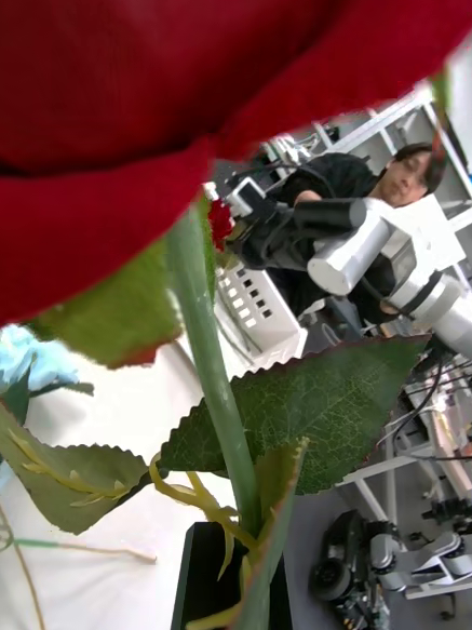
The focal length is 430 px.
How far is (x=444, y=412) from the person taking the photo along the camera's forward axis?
122.78 inches

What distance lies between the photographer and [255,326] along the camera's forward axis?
89.2 centimetres

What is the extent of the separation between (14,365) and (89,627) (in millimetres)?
244

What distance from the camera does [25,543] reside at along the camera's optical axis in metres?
0.359

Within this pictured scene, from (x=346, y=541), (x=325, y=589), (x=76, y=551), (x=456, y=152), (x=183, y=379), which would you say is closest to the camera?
(x=76, y=551)

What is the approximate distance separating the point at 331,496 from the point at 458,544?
823 millimetres

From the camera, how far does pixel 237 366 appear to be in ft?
2.617

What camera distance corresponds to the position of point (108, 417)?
19.78 inches

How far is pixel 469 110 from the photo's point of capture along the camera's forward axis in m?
4.703

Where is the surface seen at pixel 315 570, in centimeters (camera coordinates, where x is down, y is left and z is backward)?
(127.2, -39.8, -206.6)

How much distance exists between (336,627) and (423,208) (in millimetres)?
2485

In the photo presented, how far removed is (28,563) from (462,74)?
19.078 ft

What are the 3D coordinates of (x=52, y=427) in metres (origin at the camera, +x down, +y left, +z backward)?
(0.116, 0.190, -0.435)

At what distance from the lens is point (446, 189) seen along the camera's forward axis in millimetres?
5029

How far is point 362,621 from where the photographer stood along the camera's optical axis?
6.473 feet

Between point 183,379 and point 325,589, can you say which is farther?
point 325,589

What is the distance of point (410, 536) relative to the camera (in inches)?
130.35

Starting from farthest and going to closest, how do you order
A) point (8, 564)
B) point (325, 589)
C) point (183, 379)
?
point (325, 589), point (183, 379), point (8, 564)

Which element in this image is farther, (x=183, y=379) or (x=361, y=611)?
(x=361, y=611)

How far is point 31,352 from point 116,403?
18.9cm

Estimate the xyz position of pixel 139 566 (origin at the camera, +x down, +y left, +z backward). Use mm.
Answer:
(266, 101, -439)

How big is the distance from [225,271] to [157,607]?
60.1cm

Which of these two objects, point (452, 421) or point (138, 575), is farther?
point (452, 421)
